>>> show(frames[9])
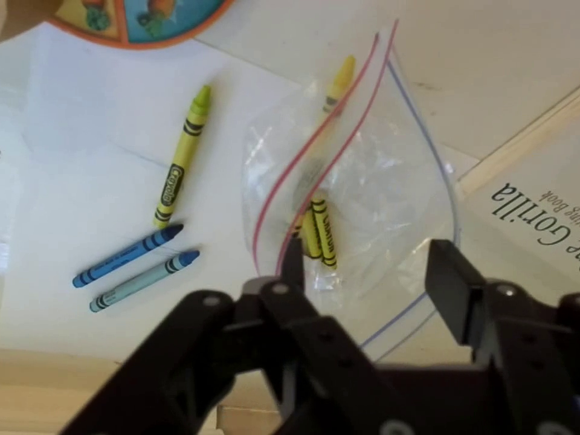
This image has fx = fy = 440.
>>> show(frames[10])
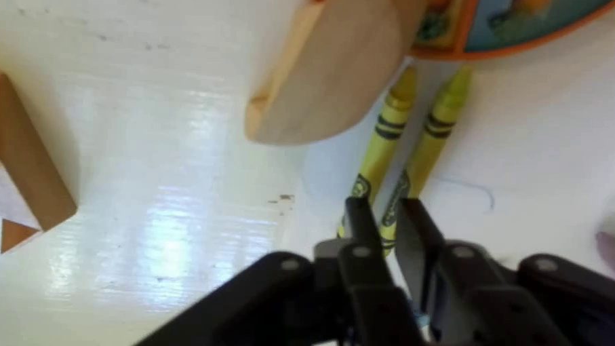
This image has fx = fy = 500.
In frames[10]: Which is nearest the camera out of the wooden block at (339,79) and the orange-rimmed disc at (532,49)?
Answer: the wooden block
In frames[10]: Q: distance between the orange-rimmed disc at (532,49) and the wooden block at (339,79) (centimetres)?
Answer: about 6.2 cm
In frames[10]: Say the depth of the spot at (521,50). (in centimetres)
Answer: about 13.7 cm
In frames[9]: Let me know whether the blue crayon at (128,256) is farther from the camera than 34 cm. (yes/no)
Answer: no
